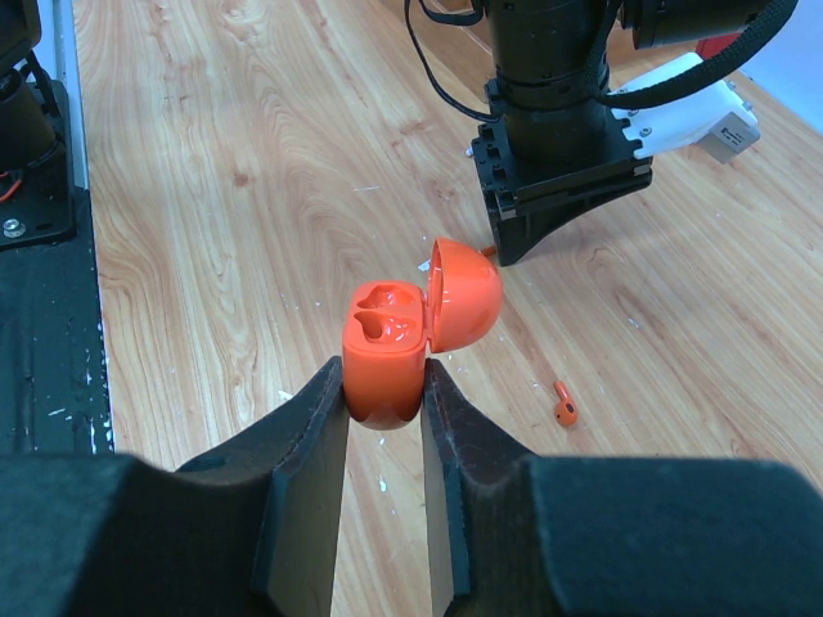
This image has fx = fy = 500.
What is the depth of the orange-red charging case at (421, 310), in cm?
12.2
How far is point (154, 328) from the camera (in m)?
0.332
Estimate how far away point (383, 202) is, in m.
0.416
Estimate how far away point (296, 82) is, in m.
0.502
